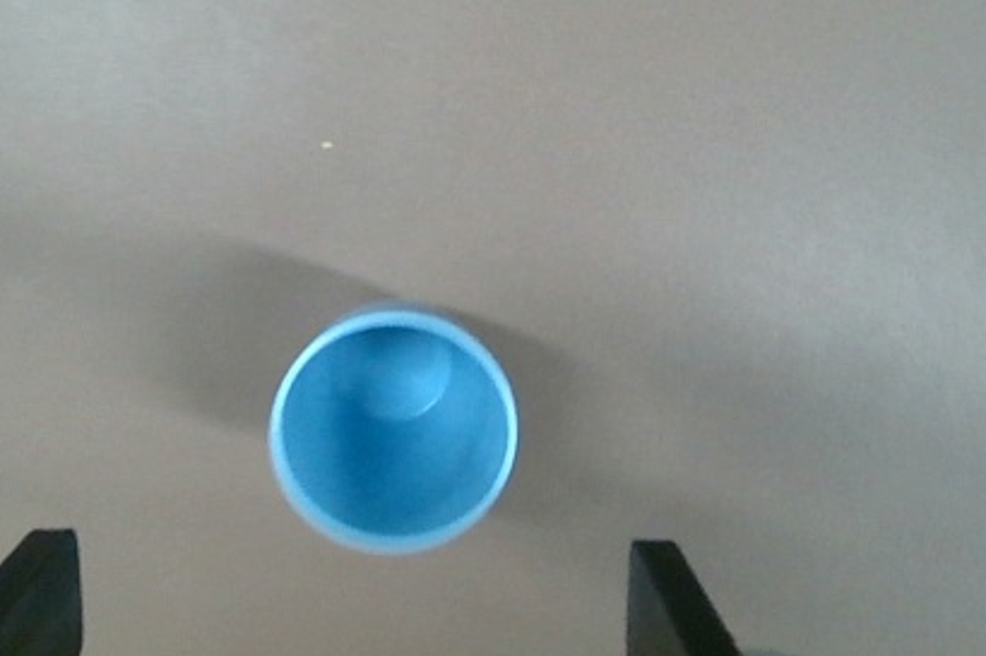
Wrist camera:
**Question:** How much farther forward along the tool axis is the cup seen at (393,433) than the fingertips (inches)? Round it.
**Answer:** 9

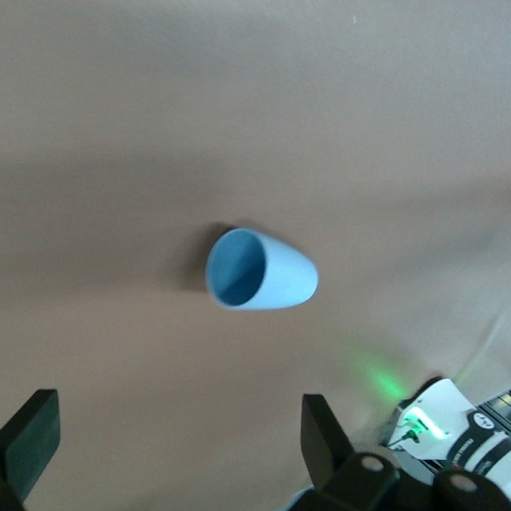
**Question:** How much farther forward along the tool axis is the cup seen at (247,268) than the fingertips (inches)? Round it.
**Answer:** 11

